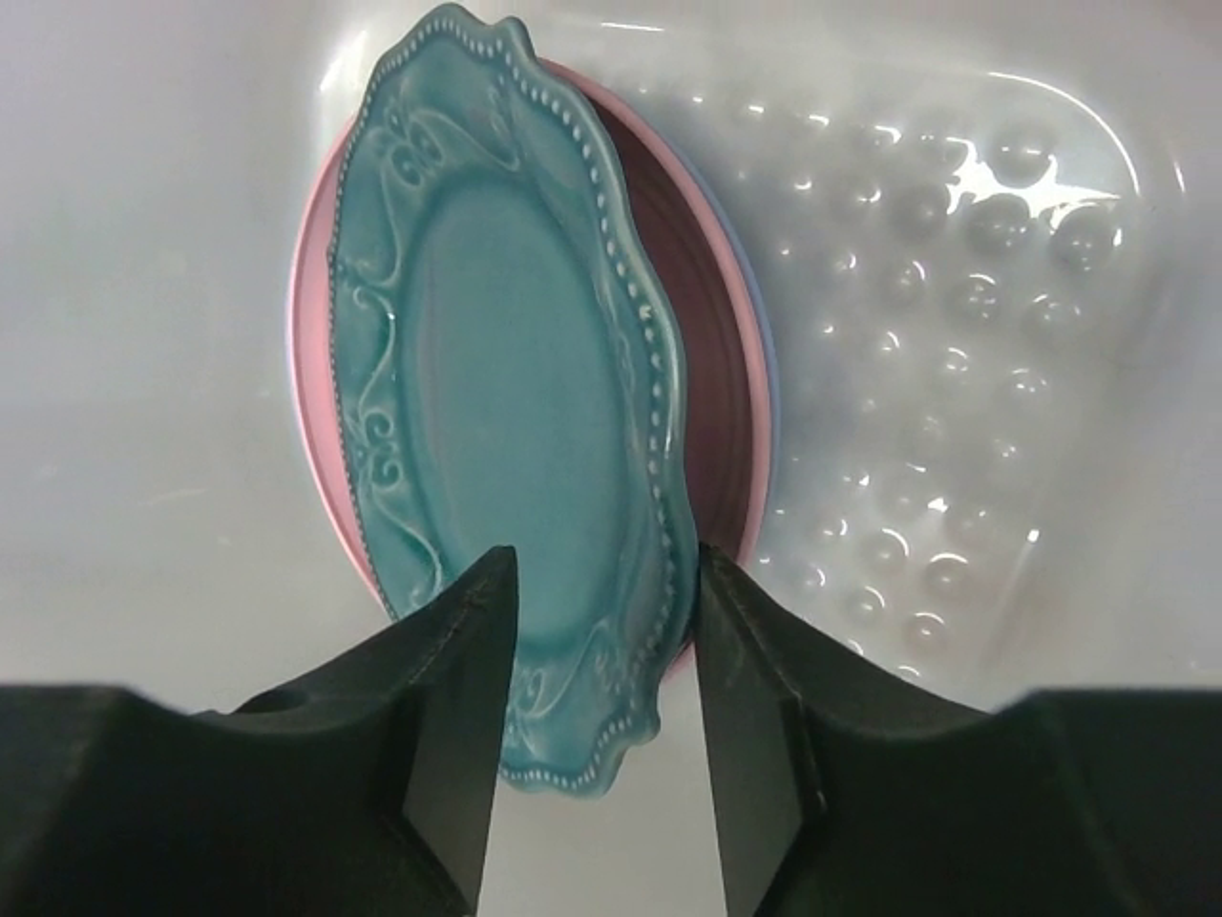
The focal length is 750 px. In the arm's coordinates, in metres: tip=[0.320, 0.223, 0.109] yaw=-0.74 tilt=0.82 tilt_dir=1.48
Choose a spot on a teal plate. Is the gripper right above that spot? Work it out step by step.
Teal plate: pixel (506, 352)
Where the gripper would land: (632, 547)
Offset right in the picture ≈ -0.054 m
Offset up in the picture ≈ 0.036 m
Picture right, in the arm's axes = (cos(yaw), sin(yaw)) = (cos(-0.74), sin(-0.74)) = (0.738, -0.674)
Picture up, in the arm's axes = (-sin(yaw), cos(yaw)) = (0.674, 0.738)
Move = offset right · picture right + offset up · picture up = -0.054 · (0.738, -0.674) + 0.036 · (0.674, 0.738) = (-0.016, 0.063) m
Goal = tip + move = (0.320, 0.223) + (-0.016, 0.063) = (0.304, 0.286) m
Length of the move = √((-0.016)² + 0.063²) = 0.065 m
Lined up (within 0.02 m)? 0.065 ≥ 0.02, so no
